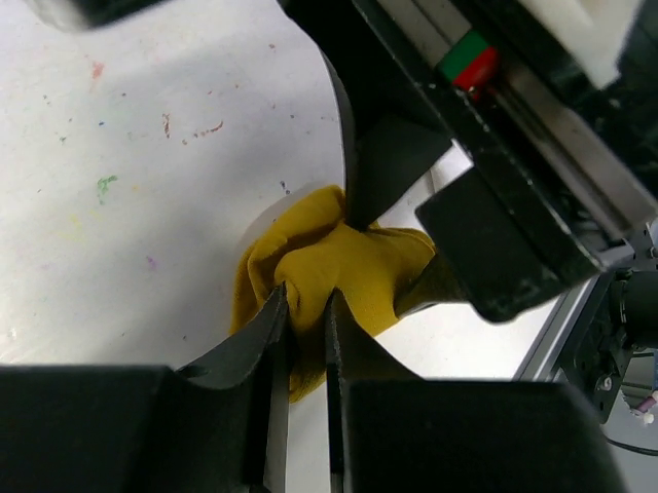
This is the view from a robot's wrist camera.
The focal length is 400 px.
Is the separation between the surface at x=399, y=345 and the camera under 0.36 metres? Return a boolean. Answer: true
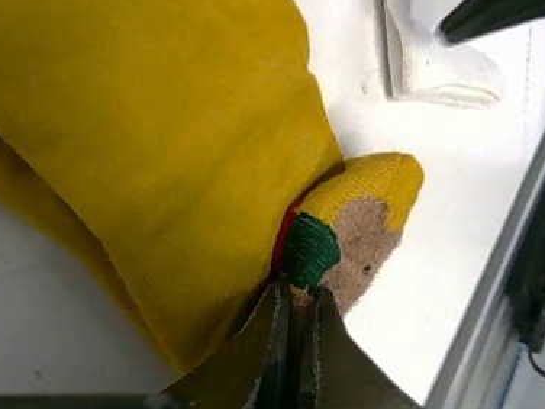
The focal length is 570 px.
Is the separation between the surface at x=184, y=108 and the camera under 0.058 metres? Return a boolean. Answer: false
